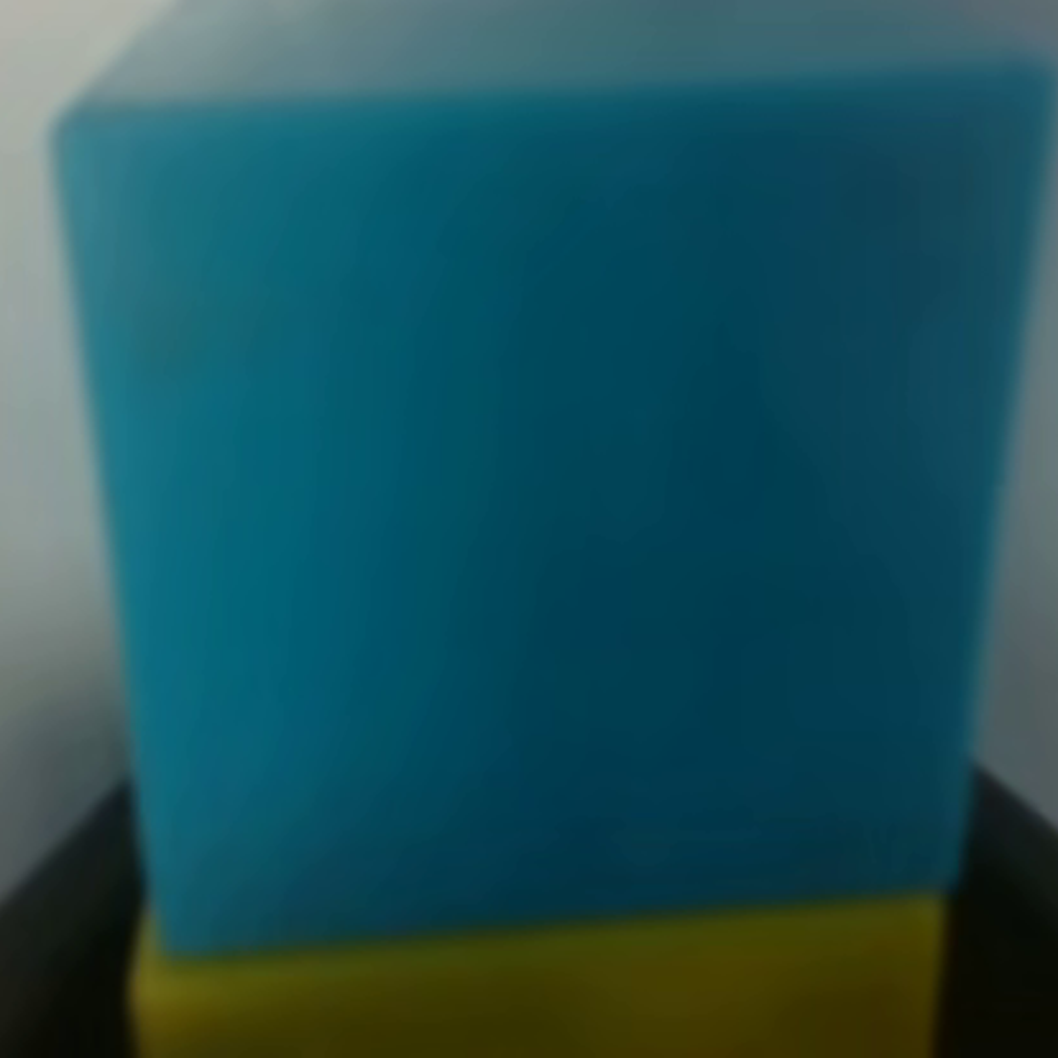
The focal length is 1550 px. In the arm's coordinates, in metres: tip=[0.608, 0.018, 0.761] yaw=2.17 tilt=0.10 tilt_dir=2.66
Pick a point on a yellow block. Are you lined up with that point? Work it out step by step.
Yellow block: pixel (535, 985)
Spot straight below the gripper: (505, 834)
Offset right in the picture ≈ -0.002 m
Offset up in the picture ≈ 0.005 m (measured in the arm's xy plane; from this camera angle, the point appears below the landing spot)
Picture right, in the arm's axes = (cos(yaw), sin(yaw)) = (cos(2.17), sin(2.17)) = (-0.564, 0.826)
Picture up, in the arm's axes = (-sin(yaw), cos(yaw)) = (-0.826, -0.564)
Move = offset right · picture right + offset up · picture up = -0.002 · (-0.564, 0.826) + 0.005 · (-0.826, -0.564) = (-0.003, -0.004) m
Target = tip + move = (0.608, 0.018) + (-0.003, -0.004) = (0.605, 0.014) m
Length of the move = √((-0.003)² + (-0.004)²) = 0.005 m
Lined up (within 0.02 m)? 0.005 < 0.02, so yes
